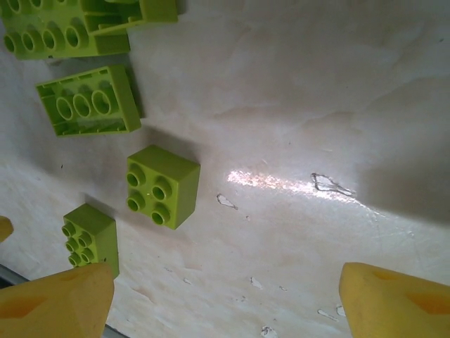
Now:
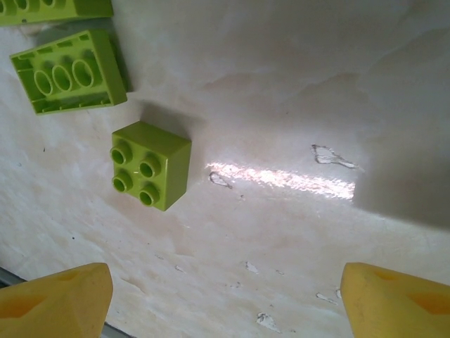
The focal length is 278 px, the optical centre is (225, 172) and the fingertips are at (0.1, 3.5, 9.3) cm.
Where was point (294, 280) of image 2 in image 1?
[296, 296]
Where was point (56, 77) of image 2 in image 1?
[76, 104]
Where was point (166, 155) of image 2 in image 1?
[177, 179]
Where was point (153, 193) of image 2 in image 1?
[164, 214]
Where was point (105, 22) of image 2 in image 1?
[123, 58]
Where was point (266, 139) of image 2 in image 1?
[269, 166]
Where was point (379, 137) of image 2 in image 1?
[375, 169]
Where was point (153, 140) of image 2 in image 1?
[165, 164]
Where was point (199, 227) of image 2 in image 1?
[206, 244]
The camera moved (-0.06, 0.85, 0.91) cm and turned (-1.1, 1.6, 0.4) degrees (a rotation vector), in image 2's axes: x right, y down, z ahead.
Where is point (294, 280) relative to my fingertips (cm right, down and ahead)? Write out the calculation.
Same point in image 1: (296, 296)
Lens distortion: small
Corrected for the turn = (296, 296) rotated by (1.1, -1.6, -0.4) degrees = (288, 288)
Disparity in y = 288 − 280 = 8 px, too small to triangulate
Depth by eye ≈ 14.2 cm
Right of the camera = (x − centre x) × depth ÷ focal length = (294 − 225) × 14.2 ÷ 278 = 3.5 cm
Down from the camera = (y − centre y) × depth ÷ focal length = (280 − 172) × 14.2 ÷ 278 = 5.5 cm
From the fingertips = (right, down, depth) − fingertips = (3.5, 5.5, 14.2) − (0.1, 3.5, 9.3) = (3.4, 2.0, 4.9) cm
Would the fingertips close on that exact spot? no
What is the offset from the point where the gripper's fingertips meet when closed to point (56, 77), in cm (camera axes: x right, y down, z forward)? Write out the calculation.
Same point in image 1: (76, 104)
Lens distortion: small
Corrected for the turn = (76, 104) rotated by (1.1, -1.6, -0.4) degrees = (65, 98)
Disparity in y = 98 − 77 = 21 px
Pixels from centre = 98 − 172 = -74 px
Depth = (focal length × move down − pixels from centre × move ahead) ÷ disparity = (278 × 0.85 − (-74) × 0.91) ÷ 21 = (236.3 − (-67.34)) ÷ 21 = 303.64 ÷ 21 = 14.5 cm
Right of the camera = (x − centre x) × depth ÷ focal length = (56 − 225) × 14.5 ÷ 278 = -8.8 cm
Down from the camera = (y − centre y) × depth ÷ focal length = (77 − 172) × 14.5 ÷ 278 = -5.0 cm
From the fingertips = (right, down, depth) − fingertips = (-8.8, -5.0, 14.5) − (0.1, 3.5, 9.3) = (-8.9, -8.5, 5.2) cm
Would the fingertips close on that exact spot? no
